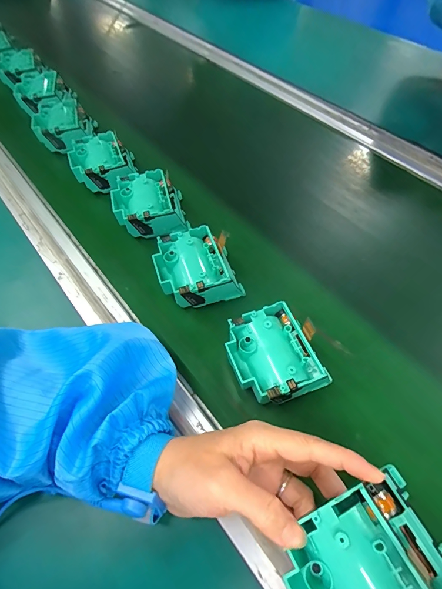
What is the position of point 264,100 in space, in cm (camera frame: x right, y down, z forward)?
(11.7, -52.6, 90.7)

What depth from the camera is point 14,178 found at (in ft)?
1.575

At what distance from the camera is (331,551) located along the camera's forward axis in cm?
17.5

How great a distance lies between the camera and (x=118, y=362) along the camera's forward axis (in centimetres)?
24.2

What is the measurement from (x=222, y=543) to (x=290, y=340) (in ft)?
0.934

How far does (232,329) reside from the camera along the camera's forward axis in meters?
0.285

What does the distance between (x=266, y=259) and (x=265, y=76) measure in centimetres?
73.0

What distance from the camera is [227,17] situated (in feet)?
2.997

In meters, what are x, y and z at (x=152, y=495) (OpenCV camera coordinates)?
(-0.043, 0.126, 0.209)

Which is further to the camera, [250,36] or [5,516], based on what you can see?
[250,36]

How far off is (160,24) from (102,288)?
0.680 metres

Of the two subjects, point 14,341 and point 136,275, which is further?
point 136,275

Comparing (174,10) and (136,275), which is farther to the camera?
(174,10)

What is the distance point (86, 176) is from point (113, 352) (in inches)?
10.79

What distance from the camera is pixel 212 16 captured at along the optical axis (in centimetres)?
91.6

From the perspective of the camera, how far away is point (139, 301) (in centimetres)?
35.3

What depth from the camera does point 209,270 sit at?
0.320 meters

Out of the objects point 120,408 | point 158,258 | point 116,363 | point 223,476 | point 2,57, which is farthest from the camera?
point 2,57

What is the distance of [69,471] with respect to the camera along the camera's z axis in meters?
0.198

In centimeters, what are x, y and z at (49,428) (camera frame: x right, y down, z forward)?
(-10.6, 8.3, 20.7)

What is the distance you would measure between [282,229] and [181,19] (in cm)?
68.5

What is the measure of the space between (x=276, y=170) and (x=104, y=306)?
0.901 m

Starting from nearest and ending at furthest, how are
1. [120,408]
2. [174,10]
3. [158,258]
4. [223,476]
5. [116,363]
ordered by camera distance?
1. [223,476]
2. [120,408]
3. [116,363]
4. [158,258]
5. [174,10]
